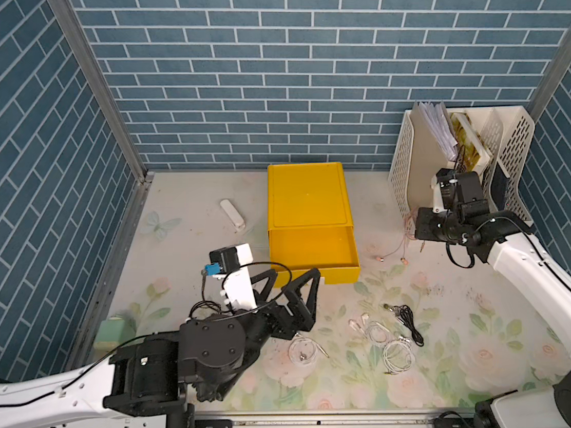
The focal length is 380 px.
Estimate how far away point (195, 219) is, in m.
1.10
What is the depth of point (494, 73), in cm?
100.5
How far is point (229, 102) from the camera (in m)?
1.08
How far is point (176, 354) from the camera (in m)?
0.46
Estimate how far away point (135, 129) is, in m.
1.14
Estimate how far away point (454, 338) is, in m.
0.89
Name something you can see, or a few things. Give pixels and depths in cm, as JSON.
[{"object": "small black wired earphones", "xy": [403, 312], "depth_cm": 92.2}, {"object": "white earphones right coil", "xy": [398, 355], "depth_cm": 85.8}, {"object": "yellow covered book", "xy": [473, 154], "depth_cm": 91.2}, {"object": "small white rectangular device", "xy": [235, 216], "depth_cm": 108.3}]
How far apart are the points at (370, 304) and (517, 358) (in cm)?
35.0
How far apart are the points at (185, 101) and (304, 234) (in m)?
0.53
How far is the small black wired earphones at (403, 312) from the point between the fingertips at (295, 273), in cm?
44.7
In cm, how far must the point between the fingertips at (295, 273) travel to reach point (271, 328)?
10.4
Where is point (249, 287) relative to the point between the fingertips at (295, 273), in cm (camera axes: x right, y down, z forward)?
-5.8, 0.1, -9.4
